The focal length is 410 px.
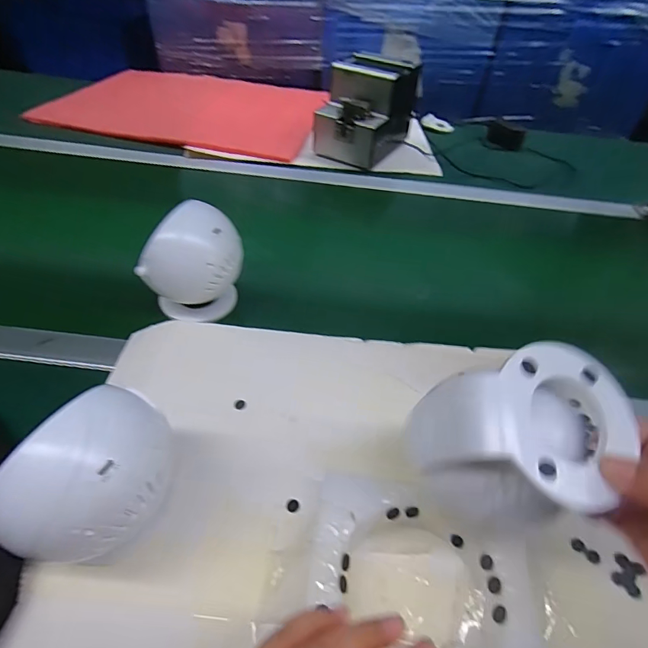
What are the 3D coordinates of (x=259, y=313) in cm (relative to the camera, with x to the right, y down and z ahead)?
(-20.3, -3.5, 130.7)

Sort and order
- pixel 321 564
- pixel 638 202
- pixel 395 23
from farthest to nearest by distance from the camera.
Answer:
pixel 395 23 > pixel 638 202 > pixel 321 564

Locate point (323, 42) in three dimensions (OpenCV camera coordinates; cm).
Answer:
(-0.2, -68.1, 100.5)

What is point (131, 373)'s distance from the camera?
0.411 metres

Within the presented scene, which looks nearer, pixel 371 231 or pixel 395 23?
pixel 395 23

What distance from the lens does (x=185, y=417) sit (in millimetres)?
372

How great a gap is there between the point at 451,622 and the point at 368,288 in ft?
3.395

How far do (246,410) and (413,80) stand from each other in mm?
718

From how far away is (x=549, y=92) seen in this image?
1.031 metres

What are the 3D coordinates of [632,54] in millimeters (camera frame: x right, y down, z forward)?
(749, -654, 1006)

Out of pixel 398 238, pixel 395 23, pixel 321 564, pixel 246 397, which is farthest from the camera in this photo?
pixel 398 238

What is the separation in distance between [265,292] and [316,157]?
575 millimetres

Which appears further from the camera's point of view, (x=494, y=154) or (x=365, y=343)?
(x=494, y=154)

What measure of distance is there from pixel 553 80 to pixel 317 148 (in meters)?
0.669

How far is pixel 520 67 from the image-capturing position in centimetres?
100.9

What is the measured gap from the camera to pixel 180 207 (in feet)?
1.340

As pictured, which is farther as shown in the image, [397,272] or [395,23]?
[397,272]

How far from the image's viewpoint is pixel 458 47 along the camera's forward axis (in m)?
0.988

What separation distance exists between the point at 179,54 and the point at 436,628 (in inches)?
48.11

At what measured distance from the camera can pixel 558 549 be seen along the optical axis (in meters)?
0.327

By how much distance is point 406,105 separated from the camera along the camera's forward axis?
2.693 feet

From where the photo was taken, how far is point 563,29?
0.941 metres

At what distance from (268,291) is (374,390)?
914mm
